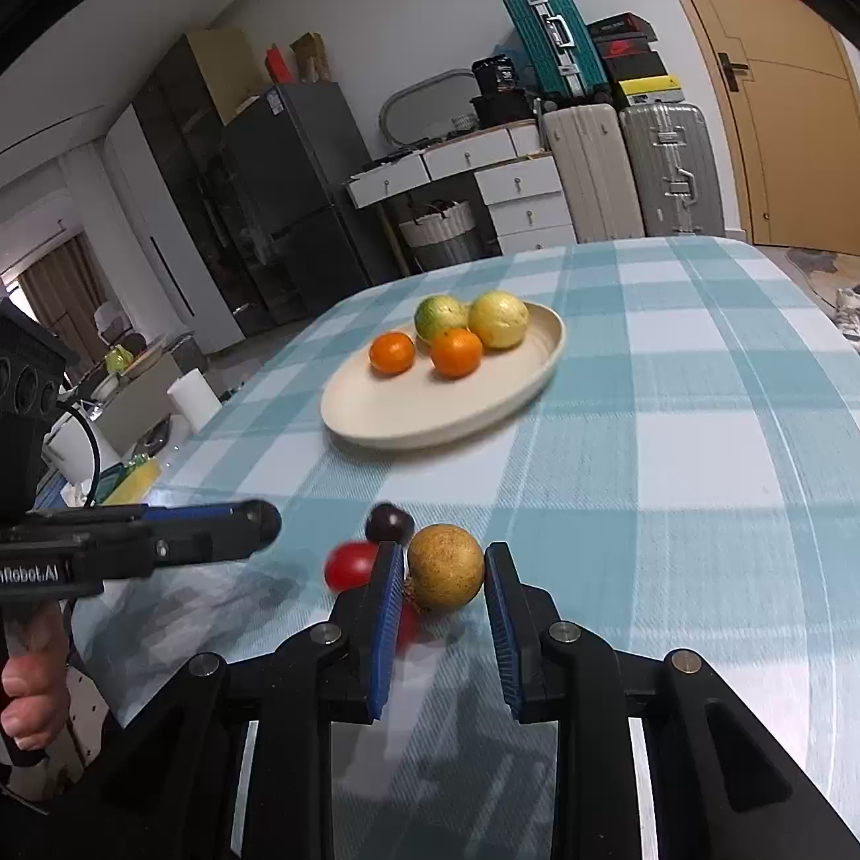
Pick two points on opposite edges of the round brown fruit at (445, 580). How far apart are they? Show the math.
True size ≈ 2.9 cm
Opposite edges: (445, 524), (445, 612)
Apparent size = 612 − 524 = 88 px
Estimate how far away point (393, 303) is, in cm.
56.4
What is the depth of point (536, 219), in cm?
159.7
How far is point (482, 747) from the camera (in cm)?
12.3
